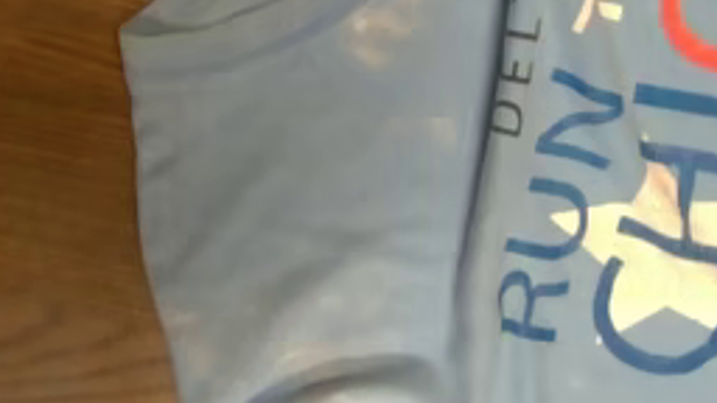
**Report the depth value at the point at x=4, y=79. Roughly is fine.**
334 millimetres.

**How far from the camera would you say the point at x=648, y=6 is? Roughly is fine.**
358 millimetres.

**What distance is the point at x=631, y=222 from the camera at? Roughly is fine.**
377 millimetres.

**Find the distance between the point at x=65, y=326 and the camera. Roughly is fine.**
359 millimetres.

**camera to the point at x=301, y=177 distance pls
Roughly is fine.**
356 millimetres.

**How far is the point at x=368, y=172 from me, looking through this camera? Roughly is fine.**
359 millimetres.

